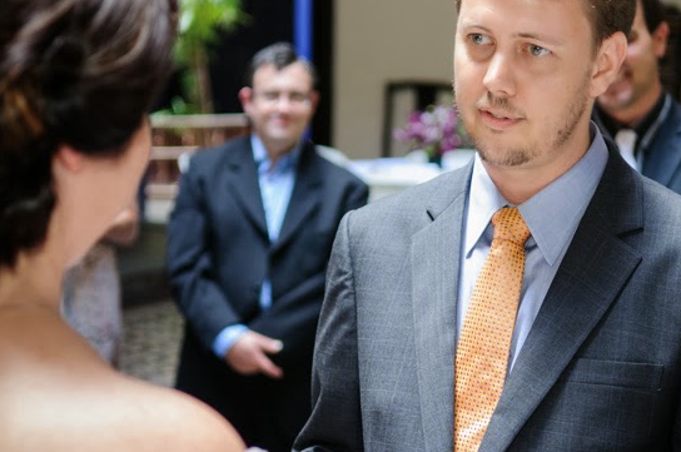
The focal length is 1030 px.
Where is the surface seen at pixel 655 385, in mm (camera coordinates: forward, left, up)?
(1379, -423, -213)

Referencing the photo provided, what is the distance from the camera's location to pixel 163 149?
12133 millimetres

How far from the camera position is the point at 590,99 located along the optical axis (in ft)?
5.05

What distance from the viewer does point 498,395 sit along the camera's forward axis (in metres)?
1.46

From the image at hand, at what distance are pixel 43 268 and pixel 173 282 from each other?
2.48 m

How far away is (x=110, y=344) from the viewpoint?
3175 millimetres

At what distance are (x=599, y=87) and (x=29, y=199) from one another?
0.93 meters

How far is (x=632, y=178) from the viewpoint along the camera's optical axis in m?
1.56

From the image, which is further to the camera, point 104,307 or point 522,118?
point 104,307

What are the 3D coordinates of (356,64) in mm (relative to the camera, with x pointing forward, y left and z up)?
(9204, -141, 1450)

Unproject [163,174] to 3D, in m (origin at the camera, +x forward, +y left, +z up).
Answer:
(12.04, 2.06, 0.60)

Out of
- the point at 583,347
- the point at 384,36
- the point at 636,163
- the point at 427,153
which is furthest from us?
the point at 384,36

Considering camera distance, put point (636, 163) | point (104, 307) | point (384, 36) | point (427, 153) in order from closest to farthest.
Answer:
point (636, 163)
point (104, 307)
point (427, 153)
point (384, 36)

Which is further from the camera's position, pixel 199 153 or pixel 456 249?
pixel 199 153

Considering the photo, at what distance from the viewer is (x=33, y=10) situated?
918mm

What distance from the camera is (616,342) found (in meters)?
1.41

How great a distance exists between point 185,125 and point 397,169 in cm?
746

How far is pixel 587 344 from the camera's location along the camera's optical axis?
1.42 meters

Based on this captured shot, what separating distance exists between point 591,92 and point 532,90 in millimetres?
122

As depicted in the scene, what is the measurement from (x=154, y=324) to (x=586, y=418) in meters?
5.81

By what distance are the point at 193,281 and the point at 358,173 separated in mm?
1861

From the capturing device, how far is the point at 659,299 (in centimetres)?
141

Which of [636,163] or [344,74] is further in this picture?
[344,74]
